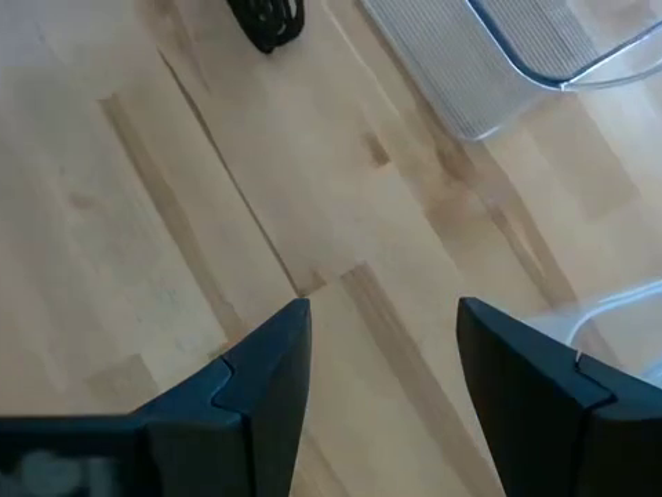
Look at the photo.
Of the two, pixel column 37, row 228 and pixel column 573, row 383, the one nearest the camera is pixel column 573, row 383.
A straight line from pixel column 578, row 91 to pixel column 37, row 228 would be 33.1 cm long.
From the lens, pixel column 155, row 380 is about 24.0 cm away.
